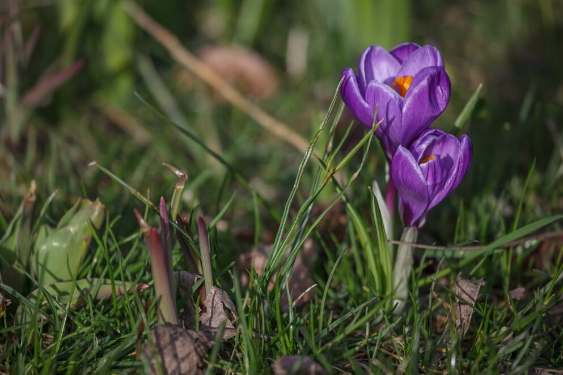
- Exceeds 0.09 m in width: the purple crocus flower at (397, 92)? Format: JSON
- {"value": false}
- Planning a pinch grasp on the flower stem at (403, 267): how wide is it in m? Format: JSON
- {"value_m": 0.007}
